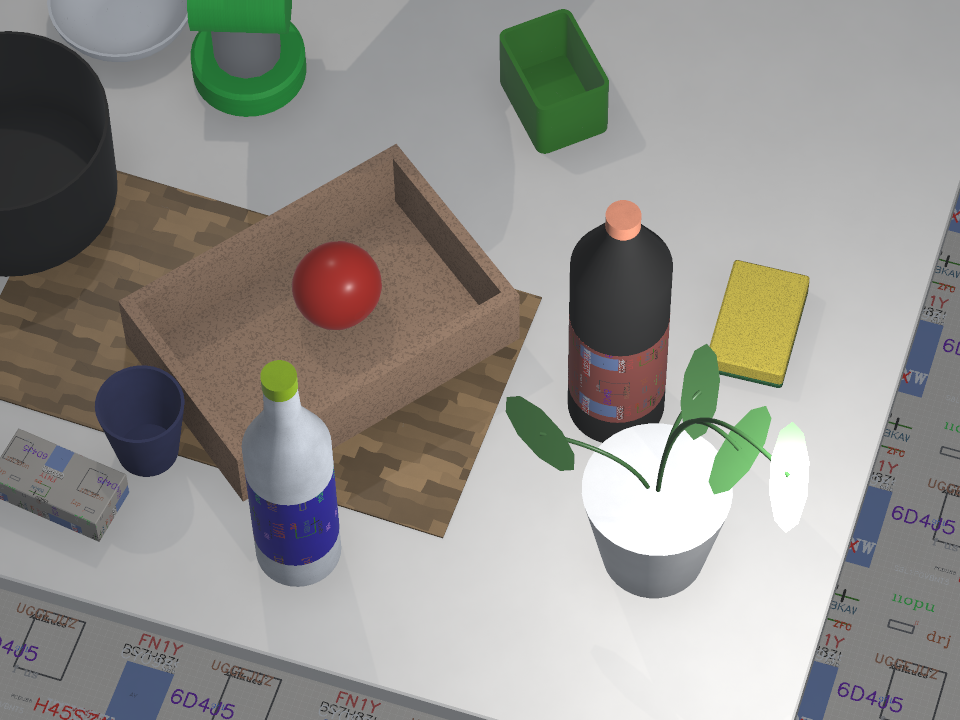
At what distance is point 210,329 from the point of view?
3373 millimetres

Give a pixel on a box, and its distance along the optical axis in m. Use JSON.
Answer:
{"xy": [61, 485], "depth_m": 3.258}

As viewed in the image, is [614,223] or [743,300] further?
[743,300]

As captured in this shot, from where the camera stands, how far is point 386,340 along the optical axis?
132.47 inches

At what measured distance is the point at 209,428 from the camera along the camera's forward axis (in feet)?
10.661

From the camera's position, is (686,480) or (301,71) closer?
(686,480)

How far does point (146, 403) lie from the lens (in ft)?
10.821

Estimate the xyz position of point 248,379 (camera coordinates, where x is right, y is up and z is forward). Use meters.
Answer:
(-0.211, -0.018, 3.345)

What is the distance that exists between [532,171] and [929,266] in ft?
1.255

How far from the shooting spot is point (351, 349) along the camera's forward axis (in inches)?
132.30

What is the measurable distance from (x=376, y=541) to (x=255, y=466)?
0.217 m

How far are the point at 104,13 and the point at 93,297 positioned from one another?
12.71 inches

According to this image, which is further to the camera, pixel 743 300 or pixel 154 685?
pixel 154 685

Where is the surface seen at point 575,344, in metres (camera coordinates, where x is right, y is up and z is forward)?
(0.083, 0.014, 3.205)

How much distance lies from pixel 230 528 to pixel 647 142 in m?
0.561

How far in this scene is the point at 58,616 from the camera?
427.0 centimetres

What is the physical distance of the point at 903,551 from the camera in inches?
169.31

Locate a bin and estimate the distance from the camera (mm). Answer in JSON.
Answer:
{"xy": [554, 81], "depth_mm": 3514}

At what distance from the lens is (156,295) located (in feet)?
10.871
